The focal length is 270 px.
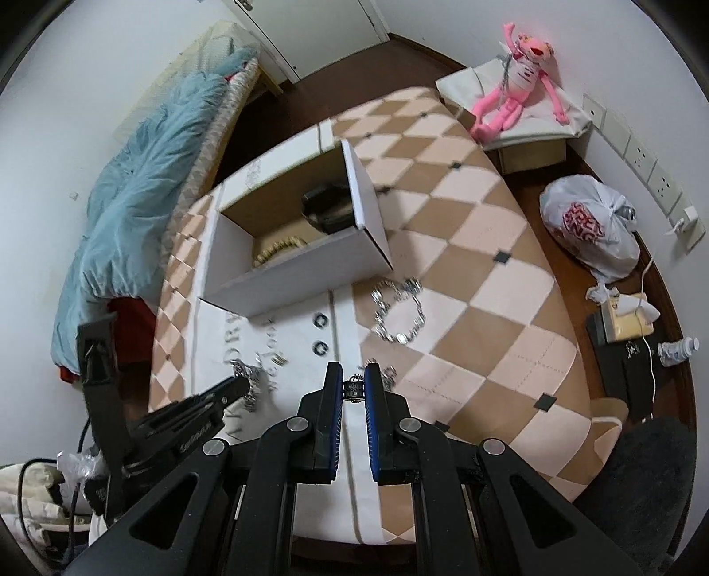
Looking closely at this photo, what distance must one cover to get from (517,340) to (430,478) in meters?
0.160

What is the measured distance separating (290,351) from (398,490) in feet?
0.534

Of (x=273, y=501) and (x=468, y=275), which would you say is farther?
(x=468, y=275)

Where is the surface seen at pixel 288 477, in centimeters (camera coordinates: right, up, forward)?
(-1.7, -4.6, 5.9)

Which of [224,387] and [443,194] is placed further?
[443,194]

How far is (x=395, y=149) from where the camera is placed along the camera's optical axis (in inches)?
11.74

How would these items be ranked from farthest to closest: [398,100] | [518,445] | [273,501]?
[398,100] → [518,445] → [273,501]

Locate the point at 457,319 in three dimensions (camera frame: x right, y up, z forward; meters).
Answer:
(0.082, -0.014, 0.203)

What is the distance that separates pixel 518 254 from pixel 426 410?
0.484 ft

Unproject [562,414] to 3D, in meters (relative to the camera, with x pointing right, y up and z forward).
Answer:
(0.151, -0.081, 0.141)

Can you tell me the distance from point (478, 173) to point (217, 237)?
294 millimetres

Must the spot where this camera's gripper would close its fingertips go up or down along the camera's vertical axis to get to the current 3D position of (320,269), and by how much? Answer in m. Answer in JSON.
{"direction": "up", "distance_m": 0.063}

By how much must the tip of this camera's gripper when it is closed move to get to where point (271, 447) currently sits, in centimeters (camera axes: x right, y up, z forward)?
(-2.4, -0.5, -6.2)

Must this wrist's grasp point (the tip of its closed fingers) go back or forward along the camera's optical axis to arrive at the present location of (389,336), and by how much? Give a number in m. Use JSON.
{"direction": "forward", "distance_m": 0.095}

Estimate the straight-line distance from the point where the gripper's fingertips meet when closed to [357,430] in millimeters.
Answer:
103

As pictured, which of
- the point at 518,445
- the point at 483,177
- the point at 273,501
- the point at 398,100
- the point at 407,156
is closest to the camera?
the point at 273,501

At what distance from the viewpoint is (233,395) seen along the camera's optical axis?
8.43 inches

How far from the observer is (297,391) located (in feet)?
0.797

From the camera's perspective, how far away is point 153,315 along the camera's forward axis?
1.775ft

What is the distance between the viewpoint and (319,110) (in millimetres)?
1331

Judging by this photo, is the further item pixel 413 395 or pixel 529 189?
pixel 529 189

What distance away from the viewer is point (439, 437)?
2.82 inches

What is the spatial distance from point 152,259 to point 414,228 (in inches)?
21.26

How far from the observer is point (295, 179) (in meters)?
0.270

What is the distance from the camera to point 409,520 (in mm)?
160

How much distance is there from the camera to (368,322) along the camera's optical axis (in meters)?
0.236

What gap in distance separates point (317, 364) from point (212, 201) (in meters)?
0.418
